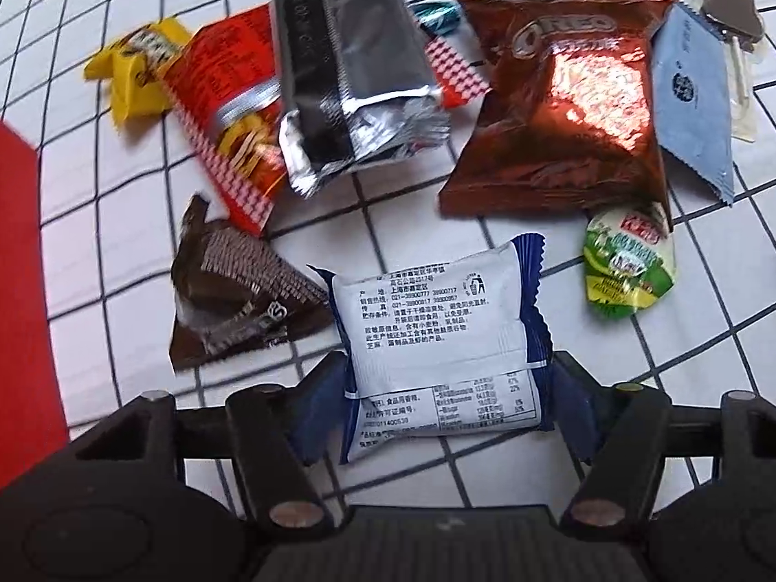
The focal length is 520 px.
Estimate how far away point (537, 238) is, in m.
0.159
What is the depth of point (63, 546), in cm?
4.2
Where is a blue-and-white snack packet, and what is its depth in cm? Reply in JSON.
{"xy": [447, 345], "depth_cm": 14.5}
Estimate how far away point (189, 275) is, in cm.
13.8
